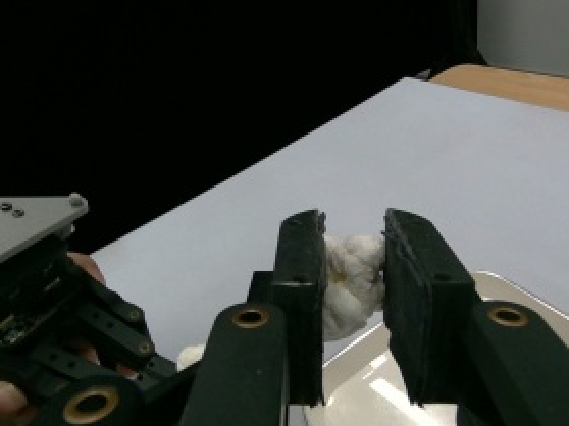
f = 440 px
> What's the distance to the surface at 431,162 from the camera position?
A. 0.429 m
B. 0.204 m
A
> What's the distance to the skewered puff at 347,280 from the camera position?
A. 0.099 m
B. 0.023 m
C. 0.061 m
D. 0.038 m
A
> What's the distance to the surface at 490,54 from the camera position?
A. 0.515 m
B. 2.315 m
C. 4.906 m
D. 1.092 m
D
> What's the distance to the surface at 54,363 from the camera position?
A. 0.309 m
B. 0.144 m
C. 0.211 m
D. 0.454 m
C
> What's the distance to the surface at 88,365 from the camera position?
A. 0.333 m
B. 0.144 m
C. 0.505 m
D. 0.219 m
D
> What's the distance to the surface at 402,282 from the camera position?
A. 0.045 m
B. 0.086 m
B
